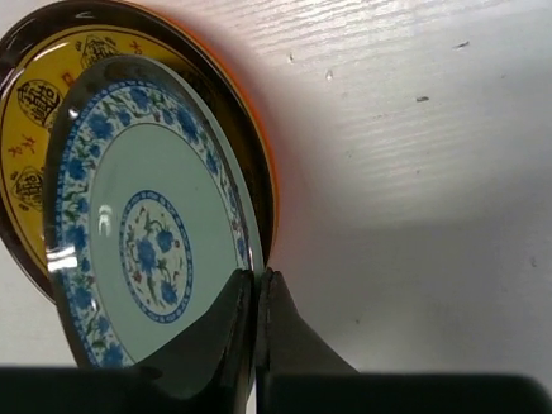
how far between the yellow plate at (24, 133) and the blue plate at (147, 246)
=> 8.0 centimetres
am i right that point (85, 36) is further from camera than the yellow plate at (24, 133)
True or false?
=> false
Distance of point (451, 351) relative to point (550, 8)?
=> 13.3 centimetres
So is the blue plate at (147, 246) further from the camera than 9.5 centimetres, would you say? True or false?
=> true
So is point (550, 8) further from the camera than 10 centimetres, would you say? True or false?
=> true
